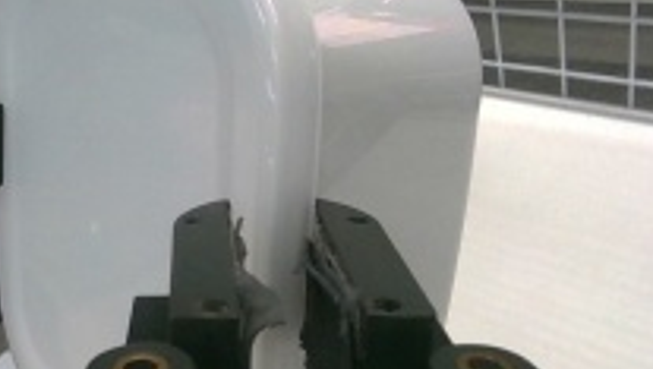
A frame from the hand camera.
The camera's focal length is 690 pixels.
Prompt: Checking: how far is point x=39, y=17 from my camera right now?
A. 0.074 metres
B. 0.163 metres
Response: B

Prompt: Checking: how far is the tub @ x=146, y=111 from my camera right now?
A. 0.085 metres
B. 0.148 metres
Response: B

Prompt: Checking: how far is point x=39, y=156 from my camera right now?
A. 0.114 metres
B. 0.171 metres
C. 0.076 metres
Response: B

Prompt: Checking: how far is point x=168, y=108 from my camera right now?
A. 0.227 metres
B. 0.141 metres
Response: B

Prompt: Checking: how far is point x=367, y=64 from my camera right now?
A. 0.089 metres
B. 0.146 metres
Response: B

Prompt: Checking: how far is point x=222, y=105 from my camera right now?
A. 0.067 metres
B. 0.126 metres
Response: B

